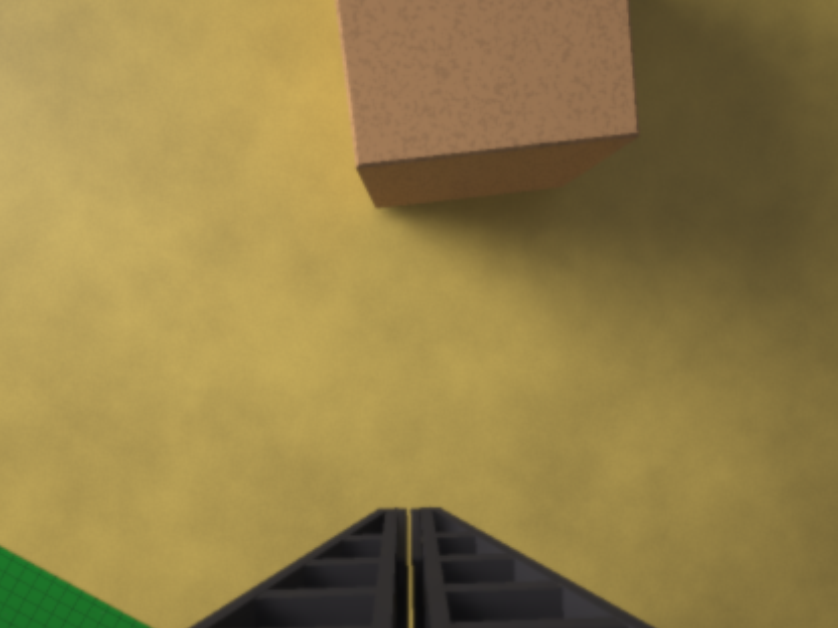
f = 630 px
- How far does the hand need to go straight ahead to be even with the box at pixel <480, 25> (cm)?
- 1.1 centimetres.
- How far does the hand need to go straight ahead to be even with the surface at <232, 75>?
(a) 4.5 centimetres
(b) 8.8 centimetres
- b
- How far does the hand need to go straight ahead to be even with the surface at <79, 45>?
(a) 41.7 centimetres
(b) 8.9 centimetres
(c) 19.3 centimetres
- b
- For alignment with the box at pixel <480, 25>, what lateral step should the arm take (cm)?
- 1.6 centimetres to the right.
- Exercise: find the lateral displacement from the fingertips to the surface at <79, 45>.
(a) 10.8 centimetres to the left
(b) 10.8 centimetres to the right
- a
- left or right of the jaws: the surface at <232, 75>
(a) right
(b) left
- b
